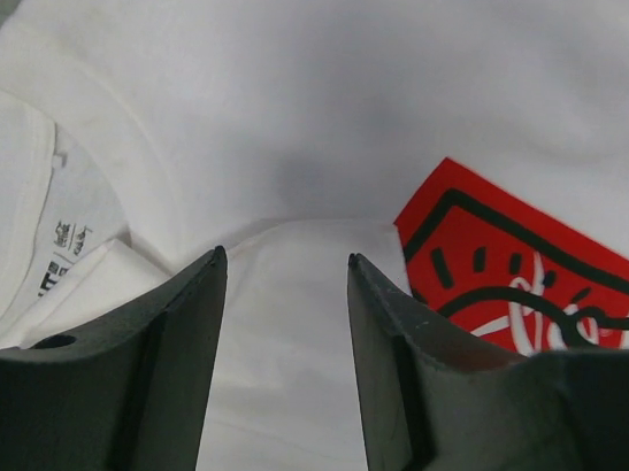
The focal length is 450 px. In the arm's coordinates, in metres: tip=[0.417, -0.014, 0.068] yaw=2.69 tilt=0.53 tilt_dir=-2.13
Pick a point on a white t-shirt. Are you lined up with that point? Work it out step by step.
White t-shirt: pixel (238, 90)
Going straight down, the gripper lands at: (284, 205)
Error right in the image ≈ -0.018 m
Error up in the image ≈ 0.050 m
Image right, in the arm's axes = (cos(yaw), sin(yaw)) = (cos(2.69), sin(2.69)) = (-0.900, 0.436)
Image up, in the arm's axes = (-sin(yaw), cos(yaw)) = (-0.436, -0.900)
Move = error right × image right + error up × image up = -0.018 × (-0.900, 0.436) + 0.050 × (-0.436, -0.900) = (-0.006, -0.053) m
New position = tip + move = (0.417, -0.014) + (-0.006, -0.053) = (0.411, -0.067) m
Distance to move = √((-0.006)² + (-0.053)²) = 0.053 m
Lined up (within 0.02 m)? 0.053 ≥ 0.02, so no
